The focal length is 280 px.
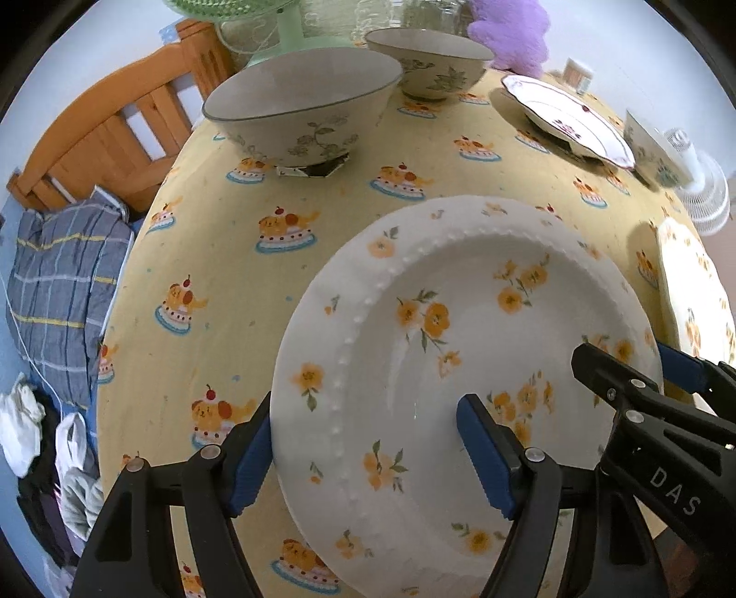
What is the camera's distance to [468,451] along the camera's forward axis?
0.316ft

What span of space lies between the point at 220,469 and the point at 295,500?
31mm

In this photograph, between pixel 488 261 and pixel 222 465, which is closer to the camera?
pixel 222 465

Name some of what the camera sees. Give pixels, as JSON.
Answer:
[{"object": "striped cloth", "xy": [65, 285]}, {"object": "wooden chair", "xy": [120, 129]}]

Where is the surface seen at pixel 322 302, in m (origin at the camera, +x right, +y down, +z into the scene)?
(-0.019, -0.007, 0.110)

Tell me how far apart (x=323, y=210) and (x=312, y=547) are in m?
0.176

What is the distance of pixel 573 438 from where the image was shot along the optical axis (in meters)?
0.113

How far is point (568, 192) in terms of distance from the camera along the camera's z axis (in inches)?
7.09

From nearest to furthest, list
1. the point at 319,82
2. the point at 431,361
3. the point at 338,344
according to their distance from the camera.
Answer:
1. the point at 338,344
2. the point at 431,361
3. the point at 319,82

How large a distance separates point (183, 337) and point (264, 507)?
0.339ft

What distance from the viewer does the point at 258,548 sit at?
0.102 meters

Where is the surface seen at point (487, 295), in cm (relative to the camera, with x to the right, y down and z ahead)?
(5.8, -1.3, 13.3)

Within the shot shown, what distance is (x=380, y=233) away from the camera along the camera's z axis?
0.396 feet

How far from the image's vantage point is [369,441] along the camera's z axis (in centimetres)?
10.3

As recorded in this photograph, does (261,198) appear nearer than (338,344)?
No

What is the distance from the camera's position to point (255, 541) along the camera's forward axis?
0.338 ft

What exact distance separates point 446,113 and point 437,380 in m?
0.248

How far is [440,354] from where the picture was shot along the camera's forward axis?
12.7cm
